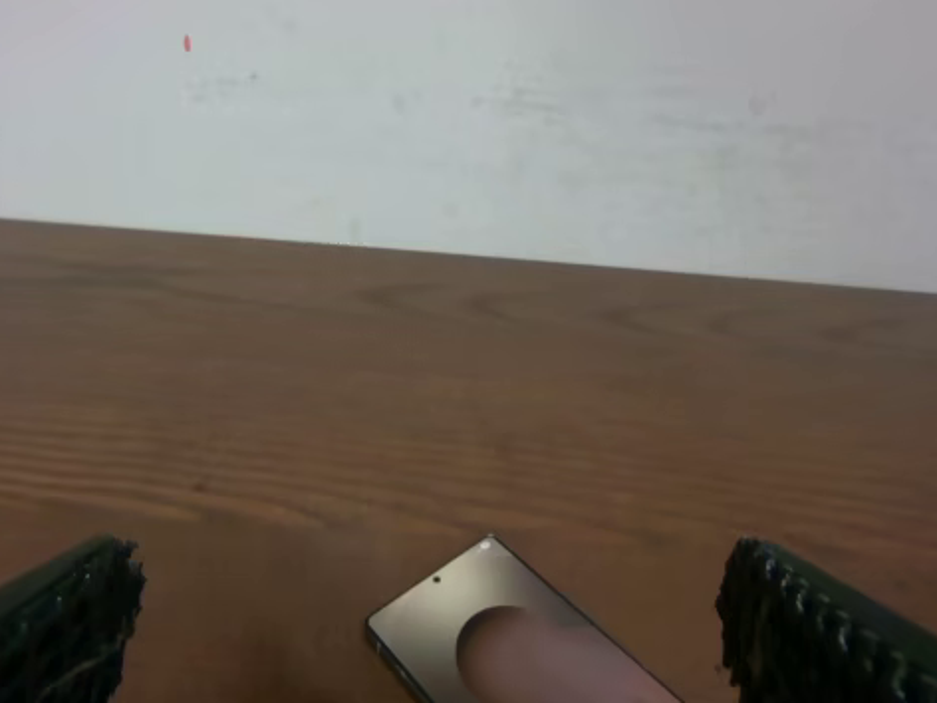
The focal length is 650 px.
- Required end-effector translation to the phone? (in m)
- 0.021 metres to the right, 0.154 metres down, 0.115 metres forward
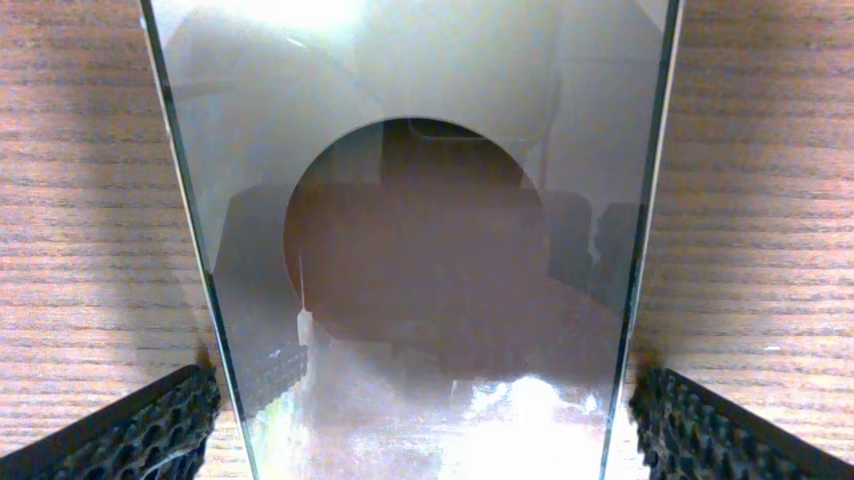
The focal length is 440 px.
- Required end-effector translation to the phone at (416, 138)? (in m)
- 0.001 metres to the left, 0.057 metres up, 0.002 metres back
